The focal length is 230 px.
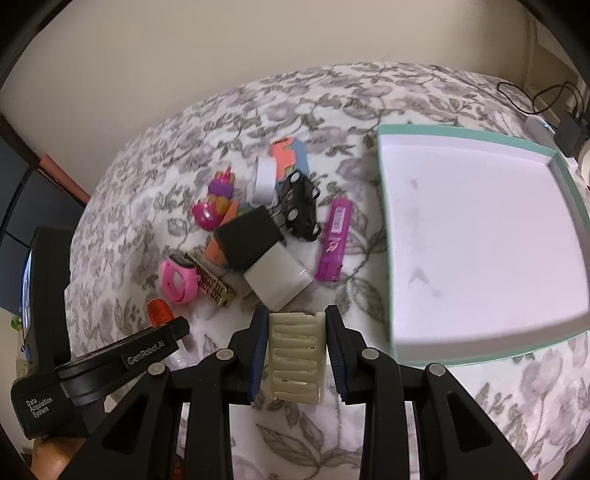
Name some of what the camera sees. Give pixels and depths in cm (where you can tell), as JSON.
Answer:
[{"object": "beige wall", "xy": [221, 55]}, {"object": "black plug", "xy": [569, 129]}, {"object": "black block", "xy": [247, 236], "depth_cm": 18.7}, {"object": "teal-rimmed white tray", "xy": [385, 229]}, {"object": "white charger", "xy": [277, 280], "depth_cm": 17.4}, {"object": "pink toy", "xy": [207, 216], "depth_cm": 22.2}]

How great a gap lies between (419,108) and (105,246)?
605mm

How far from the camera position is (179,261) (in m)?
0.204

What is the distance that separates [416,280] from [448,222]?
6.6 cm

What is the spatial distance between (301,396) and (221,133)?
39.7 cm

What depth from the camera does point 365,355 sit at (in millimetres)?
75

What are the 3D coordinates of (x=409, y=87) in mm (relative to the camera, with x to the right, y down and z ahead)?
(193, -278, 265)

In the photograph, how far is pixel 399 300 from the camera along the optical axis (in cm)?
16.2

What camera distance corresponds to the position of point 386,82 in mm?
284

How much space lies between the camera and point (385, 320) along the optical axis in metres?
0.161

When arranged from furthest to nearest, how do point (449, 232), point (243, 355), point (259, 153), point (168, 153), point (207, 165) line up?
point (168, 153) → point (207, 165) → point (259, 153) → point (449, 232) → point (243, 355)

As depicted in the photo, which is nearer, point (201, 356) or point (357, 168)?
point (201, 356)

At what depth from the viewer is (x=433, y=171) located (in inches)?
7.65

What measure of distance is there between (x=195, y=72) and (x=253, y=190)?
51.8 cm

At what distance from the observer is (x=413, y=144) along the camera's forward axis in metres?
0.212

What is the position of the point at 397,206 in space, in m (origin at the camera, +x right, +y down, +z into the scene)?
(0.097, -0.045, 0.193)

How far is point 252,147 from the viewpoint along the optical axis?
0.298m
